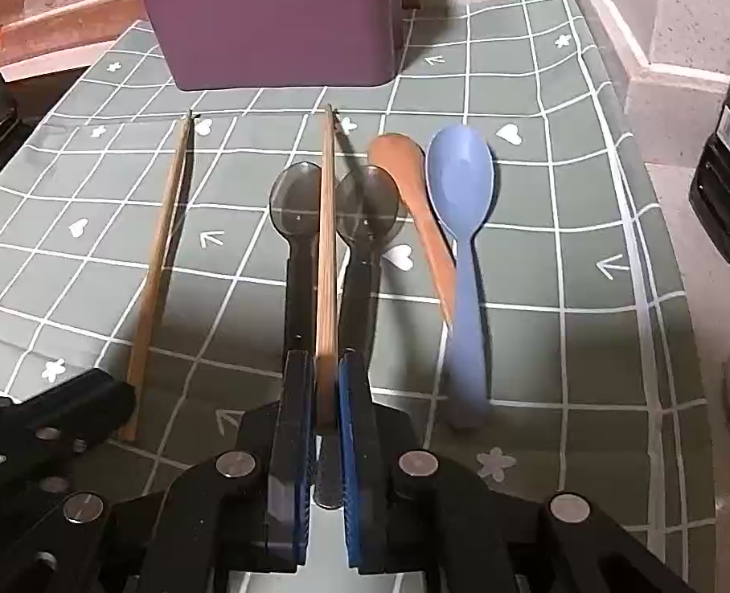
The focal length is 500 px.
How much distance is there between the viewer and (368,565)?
0.225 feet

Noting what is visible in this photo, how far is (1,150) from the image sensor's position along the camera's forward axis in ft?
1.11

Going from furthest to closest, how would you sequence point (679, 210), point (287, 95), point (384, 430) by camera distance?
1. point (287, 95)
2. point (679, 210)
3. point (384, 430)

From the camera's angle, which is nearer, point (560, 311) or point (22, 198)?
point (560, 311)

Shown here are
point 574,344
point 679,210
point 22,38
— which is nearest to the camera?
point 574,344

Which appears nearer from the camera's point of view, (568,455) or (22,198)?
(568,455)

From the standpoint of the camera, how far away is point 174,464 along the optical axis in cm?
17.5

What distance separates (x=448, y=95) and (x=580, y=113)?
0.09 m

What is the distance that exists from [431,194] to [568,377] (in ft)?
0.37

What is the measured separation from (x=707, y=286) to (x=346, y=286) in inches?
6.91

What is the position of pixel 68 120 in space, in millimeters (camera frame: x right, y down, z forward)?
(-251, -145, 345)

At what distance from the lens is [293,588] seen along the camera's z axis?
0.478ft

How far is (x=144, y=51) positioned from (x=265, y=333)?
358 millimetres

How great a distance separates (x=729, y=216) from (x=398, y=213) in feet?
0.56

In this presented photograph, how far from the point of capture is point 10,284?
0.798 ft

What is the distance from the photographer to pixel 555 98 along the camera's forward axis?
0.900ft

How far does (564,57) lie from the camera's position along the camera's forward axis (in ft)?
0.94

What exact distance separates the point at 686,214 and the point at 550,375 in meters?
0.13

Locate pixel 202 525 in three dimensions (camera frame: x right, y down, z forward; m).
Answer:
(-0.023, 0.034, 0.064)

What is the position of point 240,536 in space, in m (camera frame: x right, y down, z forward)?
(-0.018, 0.037, 0.067)

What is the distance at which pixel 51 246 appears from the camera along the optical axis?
10.27 inches

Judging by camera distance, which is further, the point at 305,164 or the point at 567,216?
the point at 305,164

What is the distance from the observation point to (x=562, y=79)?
27.9cm
